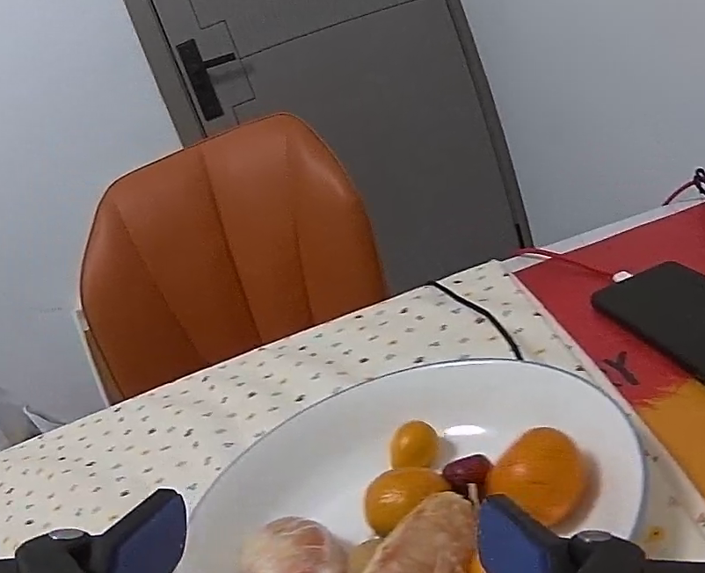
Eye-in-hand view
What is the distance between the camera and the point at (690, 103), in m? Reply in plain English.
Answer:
Relative to the camera, the point at (690, 103) sits at a depth of 0.94 m.
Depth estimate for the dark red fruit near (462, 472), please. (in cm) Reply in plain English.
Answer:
The camera sees the dark red fruit near (462, 472) at a depth of 28 cm.
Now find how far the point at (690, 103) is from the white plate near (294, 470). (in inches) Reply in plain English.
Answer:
The white plate near (294, 470) and the point at (690, 103) are 36 in apart.
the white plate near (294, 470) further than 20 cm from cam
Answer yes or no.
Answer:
yes
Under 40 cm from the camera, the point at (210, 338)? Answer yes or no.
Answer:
no
